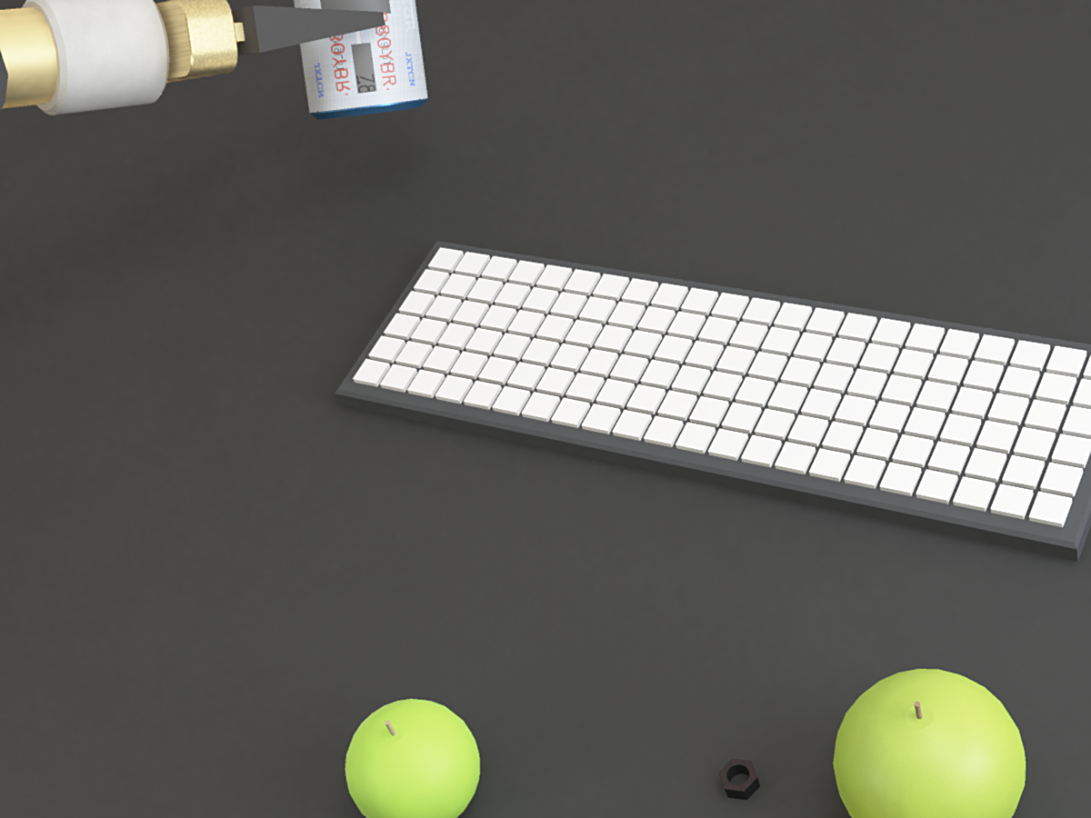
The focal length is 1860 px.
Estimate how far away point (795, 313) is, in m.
1.03
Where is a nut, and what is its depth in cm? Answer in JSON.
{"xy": [735, 770], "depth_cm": 86.3}
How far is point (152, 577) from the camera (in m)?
1.04
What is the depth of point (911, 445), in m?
0.95
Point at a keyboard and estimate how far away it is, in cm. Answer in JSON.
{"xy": [746, 392], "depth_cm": 100.1}
